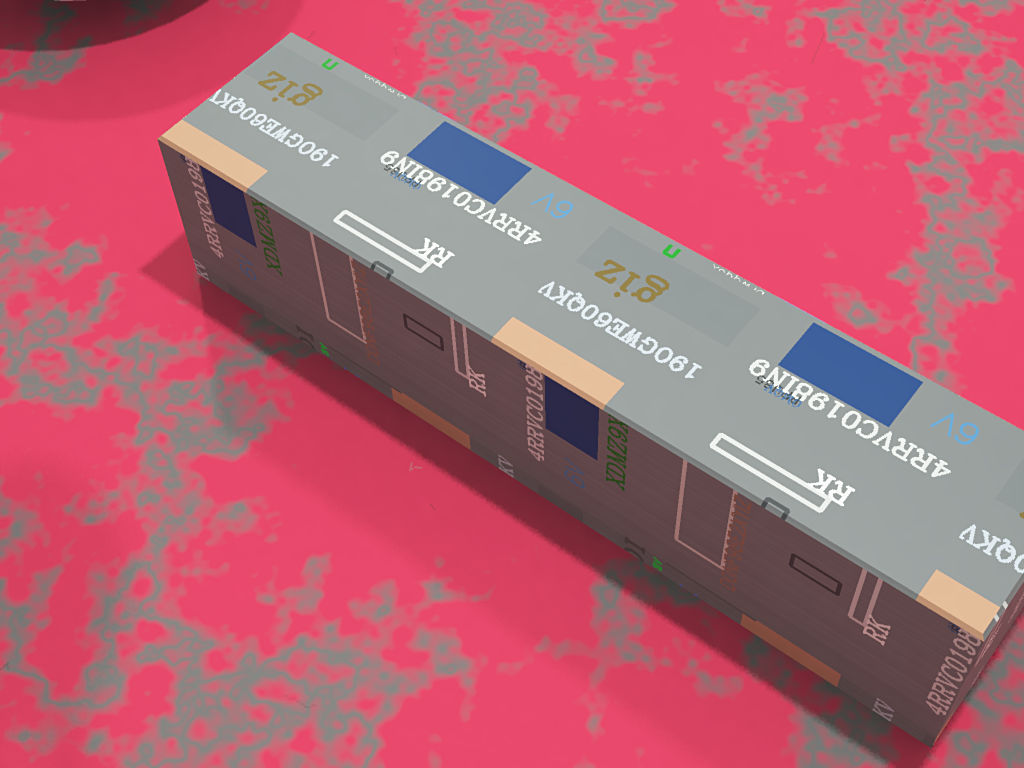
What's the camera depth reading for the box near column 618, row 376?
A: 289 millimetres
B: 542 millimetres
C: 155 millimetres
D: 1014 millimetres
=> A
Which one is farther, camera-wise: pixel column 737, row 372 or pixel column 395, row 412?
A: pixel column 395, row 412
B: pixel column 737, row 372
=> A
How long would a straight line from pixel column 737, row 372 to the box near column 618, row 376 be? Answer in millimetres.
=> 23 millimetres
